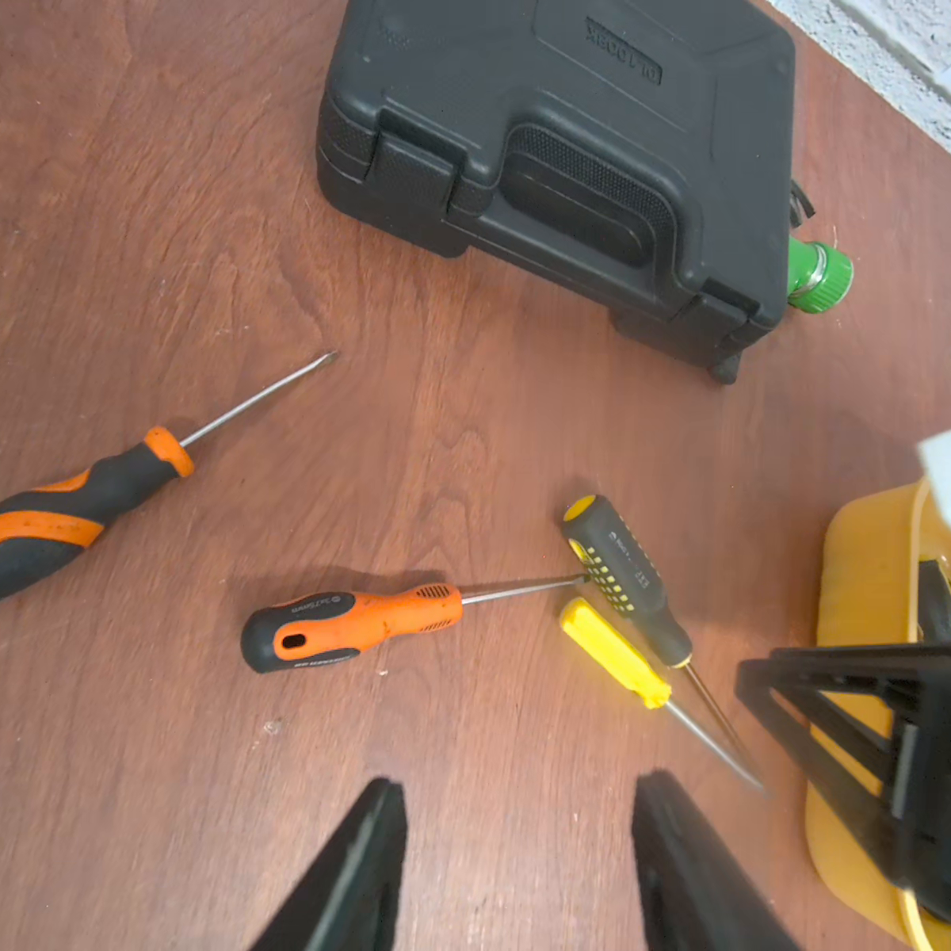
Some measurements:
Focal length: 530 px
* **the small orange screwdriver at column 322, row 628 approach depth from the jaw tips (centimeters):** 9.3
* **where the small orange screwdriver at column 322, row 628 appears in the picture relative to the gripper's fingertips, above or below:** above
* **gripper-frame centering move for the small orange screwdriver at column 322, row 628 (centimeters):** left: 7.5; down: 4.5
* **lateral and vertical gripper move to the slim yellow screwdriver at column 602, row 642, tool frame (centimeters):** right: 3.7; down: 8.8
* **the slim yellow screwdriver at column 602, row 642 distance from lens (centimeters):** 25.5
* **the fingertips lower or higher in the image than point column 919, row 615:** lower
